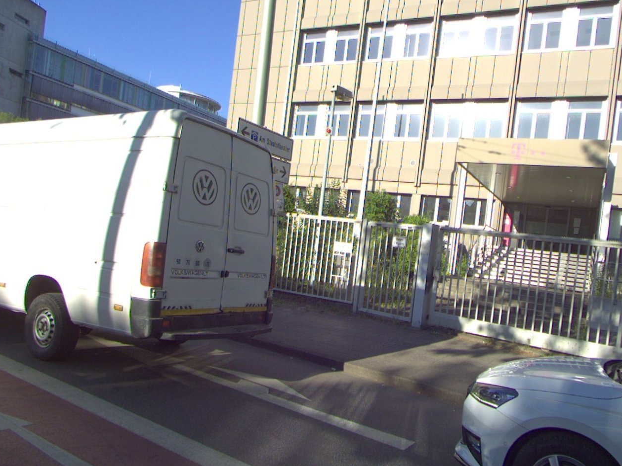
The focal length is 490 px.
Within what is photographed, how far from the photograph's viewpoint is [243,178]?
219 inches

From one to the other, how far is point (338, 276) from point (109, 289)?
22.2ft

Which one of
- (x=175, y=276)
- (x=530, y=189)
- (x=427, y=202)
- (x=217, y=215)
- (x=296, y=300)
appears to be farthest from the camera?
(x=427, y=202)

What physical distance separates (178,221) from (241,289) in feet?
3.80

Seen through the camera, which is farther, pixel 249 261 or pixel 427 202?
pixel 427 202

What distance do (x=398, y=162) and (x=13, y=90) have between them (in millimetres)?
53821

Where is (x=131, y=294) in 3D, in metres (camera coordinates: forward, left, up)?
(4.57, 1.63, -0.54)

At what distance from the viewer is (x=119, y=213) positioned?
482 cm

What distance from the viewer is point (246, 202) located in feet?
18.1

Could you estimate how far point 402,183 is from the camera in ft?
92.2

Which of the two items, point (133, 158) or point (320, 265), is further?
point (320, 265)

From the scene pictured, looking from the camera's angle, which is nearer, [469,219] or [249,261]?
[249,261]

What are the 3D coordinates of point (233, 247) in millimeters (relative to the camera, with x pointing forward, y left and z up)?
(5374, 828, -155)

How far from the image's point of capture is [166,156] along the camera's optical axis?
4.71 m

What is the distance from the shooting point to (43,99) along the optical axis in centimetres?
6467

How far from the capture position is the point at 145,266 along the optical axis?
4526 mm

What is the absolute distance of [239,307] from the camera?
5486 mm

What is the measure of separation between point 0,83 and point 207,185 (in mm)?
66948

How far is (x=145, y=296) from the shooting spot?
178 inches

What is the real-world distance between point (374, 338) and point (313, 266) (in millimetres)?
3693

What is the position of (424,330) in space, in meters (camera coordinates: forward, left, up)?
(9.29, -2.20, -1.82)

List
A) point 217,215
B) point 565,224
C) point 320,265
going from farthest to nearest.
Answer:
point 565,224, point 320,265, point 217,215

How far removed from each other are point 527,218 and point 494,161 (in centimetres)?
1051
